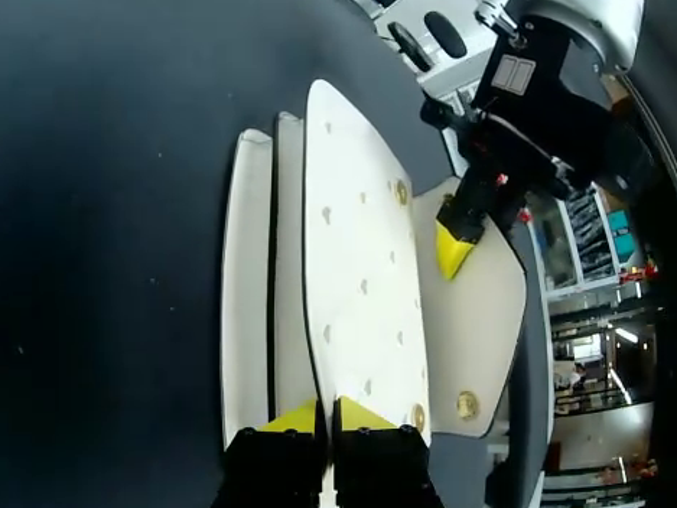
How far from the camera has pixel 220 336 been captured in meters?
0.135

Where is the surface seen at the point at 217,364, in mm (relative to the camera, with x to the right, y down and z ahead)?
(-57, 51, 129)

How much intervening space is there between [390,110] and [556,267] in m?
2.726

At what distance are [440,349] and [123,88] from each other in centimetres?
27.1

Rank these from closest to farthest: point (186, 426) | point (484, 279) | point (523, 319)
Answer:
point (186, 426) → point (523, 319) → point (484, 279)

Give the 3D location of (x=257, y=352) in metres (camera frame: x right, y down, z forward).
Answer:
(-0.038, 0.046, 0.133)

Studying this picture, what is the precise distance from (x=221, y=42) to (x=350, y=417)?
0.259 m

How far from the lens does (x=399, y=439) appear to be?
0.243 feet

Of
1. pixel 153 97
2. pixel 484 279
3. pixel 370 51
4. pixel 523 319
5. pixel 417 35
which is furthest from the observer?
pixel 417 35

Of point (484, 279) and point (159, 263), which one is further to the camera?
point (484, 279)

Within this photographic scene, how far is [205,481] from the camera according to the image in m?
0.102

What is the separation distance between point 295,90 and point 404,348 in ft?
0.717

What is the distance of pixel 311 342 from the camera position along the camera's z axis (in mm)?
101

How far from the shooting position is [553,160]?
0.144 meters

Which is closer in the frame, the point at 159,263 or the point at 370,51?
the point at 159,263

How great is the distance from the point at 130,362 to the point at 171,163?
0.100m

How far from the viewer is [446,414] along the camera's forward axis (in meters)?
0.191

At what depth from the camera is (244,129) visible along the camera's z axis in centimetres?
18.1

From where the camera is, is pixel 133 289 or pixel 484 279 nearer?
pixel 133 289

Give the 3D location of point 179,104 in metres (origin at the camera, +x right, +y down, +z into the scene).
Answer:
(-0.092, -0.091, 0.148)

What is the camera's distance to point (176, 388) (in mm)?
111

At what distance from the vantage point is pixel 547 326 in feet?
4.414

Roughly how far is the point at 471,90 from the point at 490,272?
357.0cm
